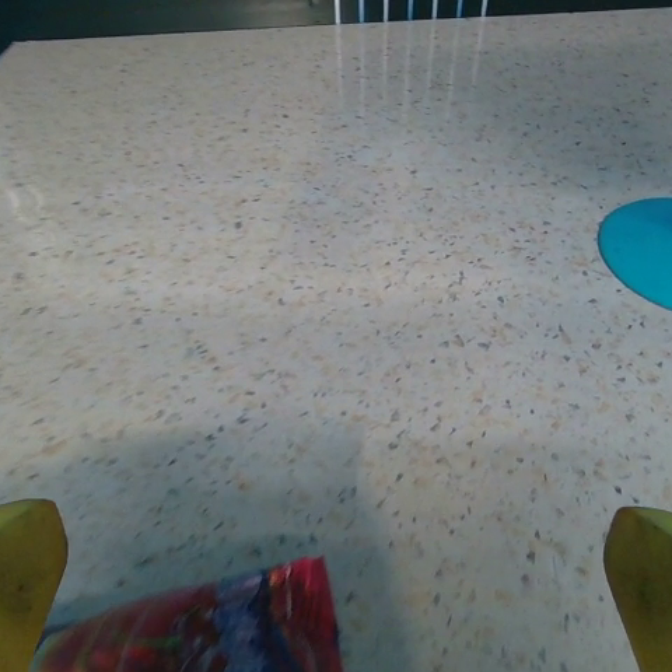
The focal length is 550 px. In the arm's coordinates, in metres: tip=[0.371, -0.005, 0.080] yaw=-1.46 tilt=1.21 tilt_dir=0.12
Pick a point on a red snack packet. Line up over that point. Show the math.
Red snack packet: pixel (263, 622)
Where the gripper would land: (342, 634)
Offset right in the picture ≈ -0.018 m
Offset up in the picture ≈ 0.000 m
Picture right, in the arm's axes = (cos(yaw), sin(yaw)) = (cos(-1.46), sin(-1.46)) = (0.111, -0.994)
Picture up, in the arm's axes = (-sin(yaw), cos(yaw)) = (0.994, 0.111)
Move = offset right · picture right + offset up · picture up = -0.018 · (0.111, -0.994) + 0.000 · (0.994, 0.111) = (-0.002, 0.018) m
New position = tip + move = (0.371, -0.005) + (-0.002, 0.018) = (0.369, 0.013) m
Distance to move = √((-0.002)² + 0.018²) = 0.018 m
Lined up before the move (within 0.02 m)? 0.018 < 0.02, so yes
